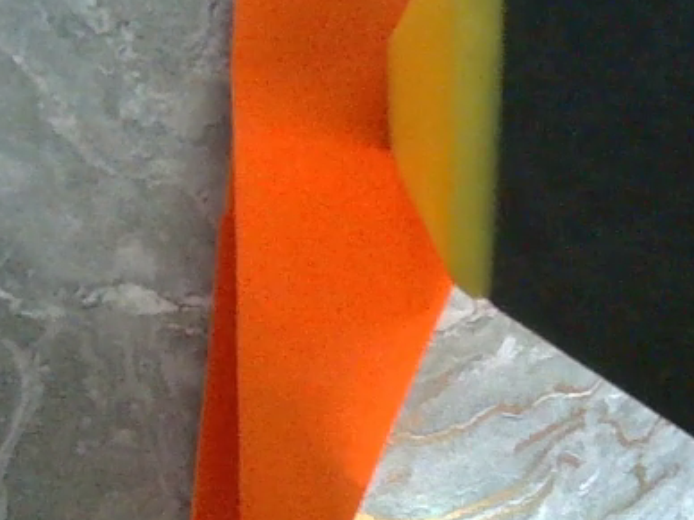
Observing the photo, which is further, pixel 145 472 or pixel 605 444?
pixel 605 444

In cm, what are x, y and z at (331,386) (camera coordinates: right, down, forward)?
(-0.2, 1.8, 10.0)

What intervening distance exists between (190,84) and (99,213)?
19 millimetres

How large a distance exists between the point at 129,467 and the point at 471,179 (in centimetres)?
5.7

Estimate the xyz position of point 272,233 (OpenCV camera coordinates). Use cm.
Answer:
(-0.9, -0.3, 9.3)

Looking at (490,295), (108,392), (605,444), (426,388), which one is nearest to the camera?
(490,295)

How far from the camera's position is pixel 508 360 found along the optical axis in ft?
0.417

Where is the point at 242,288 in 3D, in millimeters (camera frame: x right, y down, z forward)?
(-13, 4, 91)

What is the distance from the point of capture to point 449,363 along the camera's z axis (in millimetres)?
119

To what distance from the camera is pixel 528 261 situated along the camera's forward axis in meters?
0.061

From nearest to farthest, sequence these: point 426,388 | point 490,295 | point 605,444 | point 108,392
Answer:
point 490,295 < point 108,392 < point 426,388 < point 605,444

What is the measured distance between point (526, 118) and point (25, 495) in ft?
0.226

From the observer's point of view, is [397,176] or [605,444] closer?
[397,176]

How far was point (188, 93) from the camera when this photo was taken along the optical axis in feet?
0.291

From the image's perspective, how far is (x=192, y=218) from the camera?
0.297 feet

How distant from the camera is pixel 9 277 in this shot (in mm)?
80

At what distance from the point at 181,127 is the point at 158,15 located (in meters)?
0.013

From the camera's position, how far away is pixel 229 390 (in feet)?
0.308

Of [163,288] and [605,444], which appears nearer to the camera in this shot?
[163,288]

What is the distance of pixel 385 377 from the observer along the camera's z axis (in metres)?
0.104

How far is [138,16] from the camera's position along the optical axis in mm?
85

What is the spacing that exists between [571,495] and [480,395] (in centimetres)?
4.1

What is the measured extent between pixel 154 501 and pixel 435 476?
0.050 metres
